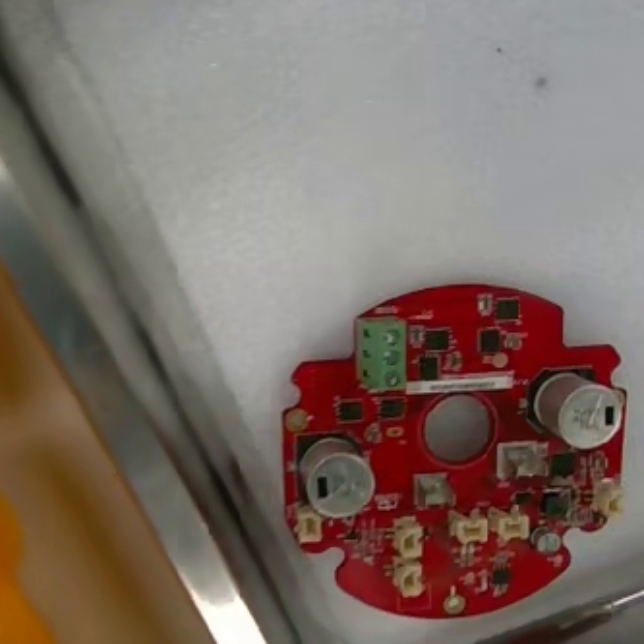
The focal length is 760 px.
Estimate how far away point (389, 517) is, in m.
0.20
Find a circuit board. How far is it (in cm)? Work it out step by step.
Position in the image: (449, 453)
Opposite edges: (285, 451), (621, 451)
Size in the image = 621 - 285 = 336 px
Physical size ≈ 9.0 cm
Distance = focal length * physical size / size in the image = 760 * 9.0 / 336 = 20.4 cm
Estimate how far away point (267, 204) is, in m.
0.18
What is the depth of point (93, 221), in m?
0.17
